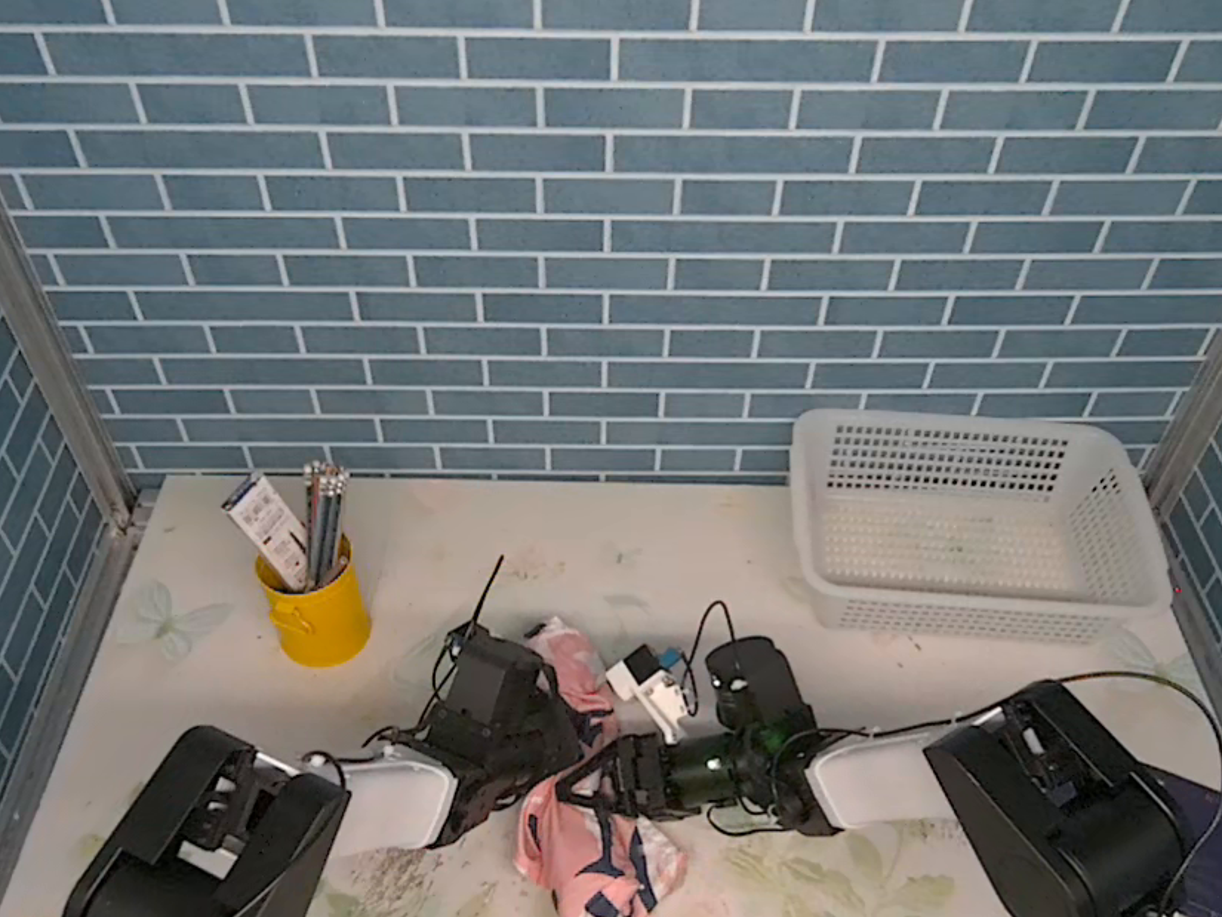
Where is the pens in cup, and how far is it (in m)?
(323, 488), 1.001 m
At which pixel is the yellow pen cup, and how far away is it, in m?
(323, 624), 1.023 m
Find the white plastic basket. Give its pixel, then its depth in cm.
(933, 526), 121.4 cm
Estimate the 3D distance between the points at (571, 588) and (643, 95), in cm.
48.4
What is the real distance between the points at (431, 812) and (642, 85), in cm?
61.7
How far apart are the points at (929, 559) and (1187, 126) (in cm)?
46.0
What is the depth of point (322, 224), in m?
1.01
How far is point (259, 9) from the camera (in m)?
0.86
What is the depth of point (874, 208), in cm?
99.7
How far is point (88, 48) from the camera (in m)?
0.88
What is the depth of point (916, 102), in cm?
92.1
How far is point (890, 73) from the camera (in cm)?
90.2
